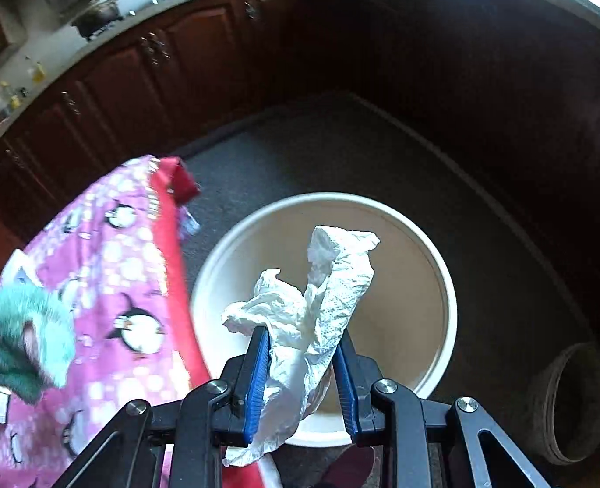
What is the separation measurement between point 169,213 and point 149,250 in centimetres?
9.3

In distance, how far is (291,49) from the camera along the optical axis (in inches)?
40.87

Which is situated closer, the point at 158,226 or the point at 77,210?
the point at 158,226

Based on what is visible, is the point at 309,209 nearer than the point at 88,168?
Yes

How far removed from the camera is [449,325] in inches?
8.54

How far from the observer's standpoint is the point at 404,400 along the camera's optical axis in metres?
0.065

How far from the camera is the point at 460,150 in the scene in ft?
2.693

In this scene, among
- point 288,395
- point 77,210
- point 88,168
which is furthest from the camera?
point 88,168

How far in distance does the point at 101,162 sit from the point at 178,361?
127.7 cm

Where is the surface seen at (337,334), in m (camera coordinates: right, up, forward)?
(0.015, -0.036, 0.102)

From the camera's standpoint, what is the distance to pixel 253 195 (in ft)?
3.320

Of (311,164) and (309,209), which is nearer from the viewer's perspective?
(309,209)

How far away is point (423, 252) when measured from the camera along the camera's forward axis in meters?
0.267

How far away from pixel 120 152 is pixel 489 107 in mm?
1465

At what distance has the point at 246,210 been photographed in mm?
975

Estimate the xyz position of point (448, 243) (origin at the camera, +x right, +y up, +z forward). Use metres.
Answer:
(0.460, 0.010, 0.750)

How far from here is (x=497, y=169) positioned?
68.9 cm

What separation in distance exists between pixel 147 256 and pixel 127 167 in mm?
193

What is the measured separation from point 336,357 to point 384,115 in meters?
1.282

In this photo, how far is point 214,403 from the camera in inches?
2.64

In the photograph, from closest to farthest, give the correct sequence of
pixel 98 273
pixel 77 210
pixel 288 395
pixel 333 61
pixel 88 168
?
pixel 288 395 < pixel 98 273 < pixel 77 210 < pixel 88 168 < pixel 333 61

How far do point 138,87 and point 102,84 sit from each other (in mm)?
169

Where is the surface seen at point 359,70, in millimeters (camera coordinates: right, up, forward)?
(286, 839, 1082)
